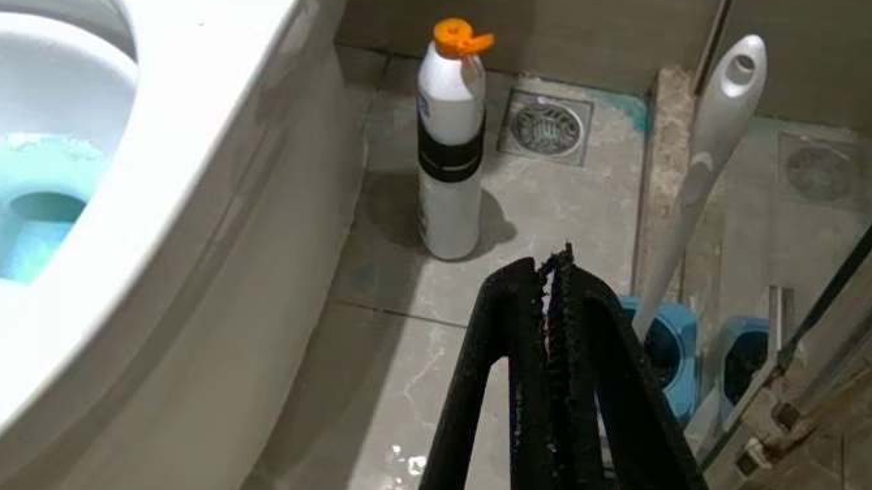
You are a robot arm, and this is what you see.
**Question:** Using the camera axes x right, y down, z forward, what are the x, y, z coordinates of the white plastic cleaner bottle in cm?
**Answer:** (-0.7, -20.9, 67.8)

